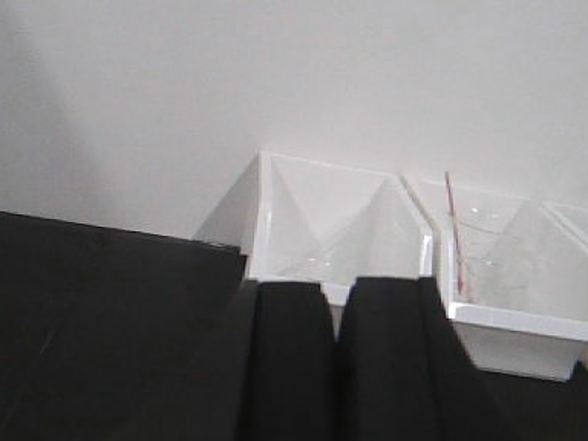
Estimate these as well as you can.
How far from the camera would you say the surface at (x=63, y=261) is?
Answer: The surface at (x=63, y=261) sits about 74.1 centimetres away.
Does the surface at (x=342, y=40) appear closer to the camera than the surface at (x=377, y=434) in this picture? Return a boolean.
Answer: false
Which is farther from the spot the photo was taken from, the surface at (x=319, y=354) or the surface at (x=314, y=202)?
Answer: That would be the surface at (x=314, y=202).
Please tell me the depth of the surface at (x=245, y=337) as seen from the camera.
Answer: Close to 10.2 centimetres.
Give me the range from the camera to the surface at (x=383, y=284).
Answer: It's roughly 10.8 centimetres from the lens.
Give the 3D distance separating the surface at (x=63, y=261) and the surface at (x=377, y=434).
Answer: 69.7 centimetres
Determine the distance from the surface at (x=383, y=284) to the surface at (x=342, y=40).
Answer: 70.4 centimetres
